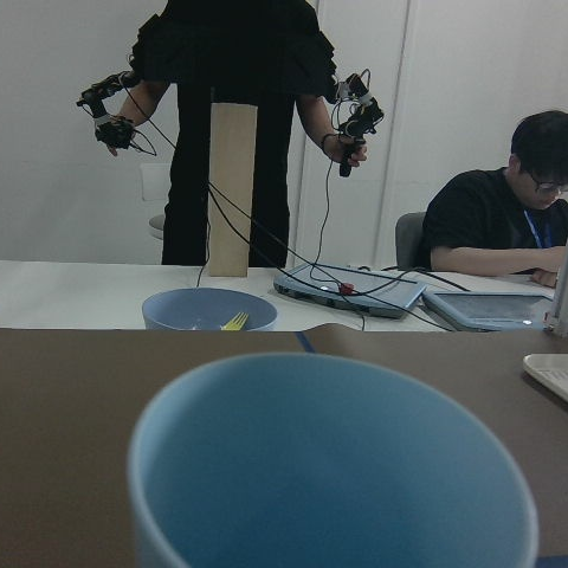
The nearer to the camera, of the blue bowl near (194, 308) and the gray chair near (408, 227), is the blue bowl.
